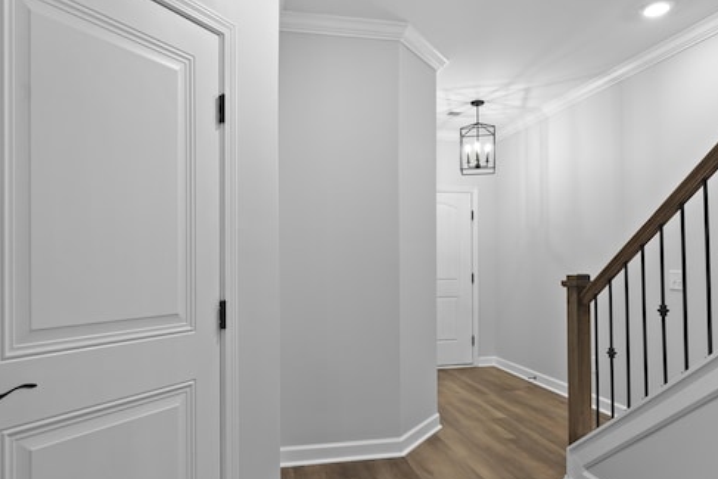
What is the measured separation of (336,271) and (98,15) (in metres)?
2.05

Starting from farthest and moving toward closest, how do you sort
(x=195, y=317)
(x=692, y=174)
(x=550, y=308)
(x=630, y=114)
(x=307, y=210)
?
(x=550, y=308), (x=630, y=114), (x=307, y=210), (x=692, y=174), (x=195, y=317)

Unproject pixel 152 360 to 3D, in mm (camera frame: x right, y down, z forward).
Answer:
(-626, 368, 1602)

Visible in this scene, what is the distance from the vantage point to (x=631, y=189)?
3962 millimetres

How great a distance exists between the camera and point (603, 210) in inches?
168

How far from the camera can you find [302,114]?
323 cm

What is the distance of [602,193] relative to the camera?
428 cm

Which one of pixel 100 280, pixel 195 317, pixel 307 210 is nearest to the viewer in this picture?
pixel 100 280

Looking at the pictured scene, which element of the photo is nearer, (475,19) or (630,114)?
(475,19)

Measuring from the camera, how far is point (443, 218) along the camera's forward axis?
19.6 feet

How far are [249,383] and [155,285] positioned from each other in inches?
22.4

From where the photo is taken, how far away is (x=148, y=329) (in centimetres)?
160

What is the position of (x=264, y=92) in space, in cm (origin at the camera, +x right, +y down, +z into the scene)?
(-37, -57, 209)

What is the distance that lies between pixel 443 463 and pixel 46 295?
2495mm

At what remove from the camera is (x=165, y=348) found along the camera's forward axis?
5.39ft

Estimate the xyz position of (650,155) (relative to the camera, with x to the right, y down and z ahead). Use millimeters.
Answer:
(2080, -596, 3793)

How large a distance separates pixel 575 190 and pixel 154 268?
396cm

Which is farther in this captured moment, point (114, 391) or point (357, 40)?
point (357, 40)

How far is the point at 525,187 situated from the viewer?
5.45 meters

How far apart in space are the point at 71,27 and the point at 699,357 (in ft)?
12.3

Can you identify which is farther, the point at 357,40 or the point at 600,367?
the point at 600,367

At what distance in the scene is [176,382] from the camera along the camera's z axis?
1.67m

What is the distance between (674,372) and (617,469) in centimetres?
140
